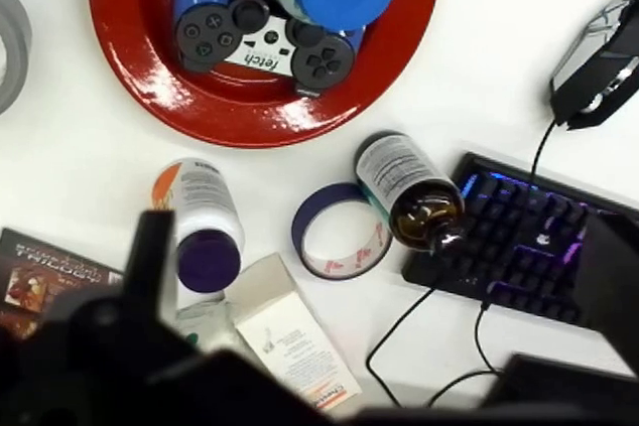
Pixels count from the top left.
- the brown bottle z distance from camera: 0.56 m
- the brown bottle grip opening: 0.05 m
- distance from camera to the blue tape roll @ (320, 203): 0.64 m
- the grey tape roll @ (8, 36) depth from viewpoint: 0.48 m
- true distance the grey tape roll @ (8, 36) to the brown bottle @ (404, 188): 0.30 m
